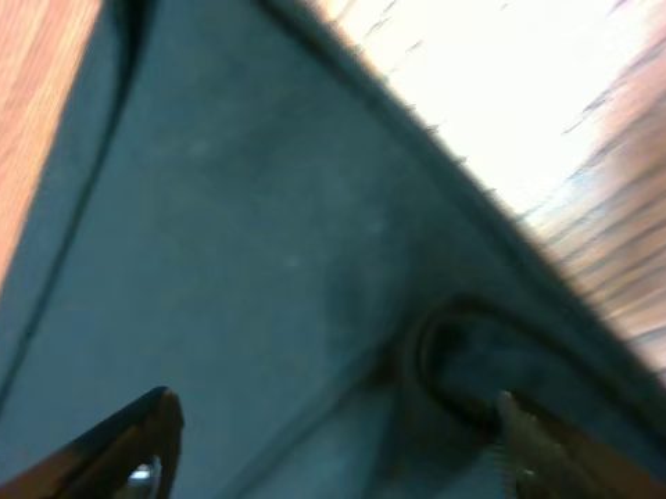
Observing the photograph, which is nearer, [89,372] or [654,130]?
[654,130]

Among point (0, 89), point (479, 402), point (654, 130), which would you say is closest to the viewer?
point (654, 130)

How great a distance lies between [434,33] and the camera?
0.367 ft

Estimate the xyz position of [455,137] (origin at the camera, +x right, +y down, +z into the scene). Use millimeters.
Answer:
(32, -29, 115)

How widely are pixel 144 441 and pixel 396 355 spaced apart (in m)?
0.080

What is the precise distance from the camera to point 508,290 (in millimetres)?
118

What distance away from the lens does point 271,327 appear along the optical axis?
16.2cm

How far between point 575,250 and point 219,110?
0.377 feet

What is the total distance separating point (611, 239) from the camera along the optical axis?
0.104 m

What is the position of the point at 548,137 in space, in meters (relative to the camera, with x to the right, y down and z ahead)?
(0.051, -0.026, 0.105)

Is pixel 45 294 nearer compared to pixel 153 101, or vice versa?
pixel 153 101

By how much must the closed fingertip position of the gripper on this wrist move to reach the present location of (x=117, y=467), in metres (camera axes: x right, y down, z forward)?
(-0.033, -0.001, -0.026)

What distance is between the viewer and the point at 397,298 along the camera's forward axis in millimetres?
135

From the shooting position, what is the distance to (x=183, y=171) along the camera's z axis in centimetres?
16.4

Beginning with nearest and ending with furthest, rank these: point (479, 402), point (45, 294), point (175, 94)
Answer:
point (479, 402)
point (175, 94)
point (45, 294)

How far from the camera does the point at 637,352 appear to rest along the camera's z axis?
10.7 centimetres

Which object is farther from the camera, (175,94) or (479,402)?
(175,94)

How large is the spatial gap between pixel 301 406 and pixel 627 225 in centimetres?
11.8

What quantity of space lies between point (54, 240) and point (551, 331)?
0.712ft

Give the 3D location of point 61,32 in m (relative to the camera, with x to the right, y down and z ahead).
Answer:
(-0.109, -0.087, 0.179)

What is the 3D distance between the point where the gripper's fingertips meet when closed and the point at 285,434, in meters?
0.086

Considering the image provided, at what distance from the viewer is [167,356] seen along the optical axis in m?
0.195

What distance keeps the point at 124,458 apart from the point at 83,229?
0.521 feet

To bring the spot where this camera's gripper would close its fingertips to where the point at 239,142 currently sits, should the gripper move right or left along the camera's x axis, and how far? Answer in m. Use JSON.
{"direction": "left", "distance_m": 0.031}

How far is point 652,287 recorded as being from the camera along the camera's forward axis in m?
0.102

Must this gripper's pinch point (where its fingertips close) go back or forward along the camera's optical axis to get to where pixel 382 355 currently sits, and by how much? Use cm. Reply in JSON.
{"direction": "forward", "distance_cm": 4.7}

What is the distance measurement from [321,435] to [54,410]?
184 millimetres
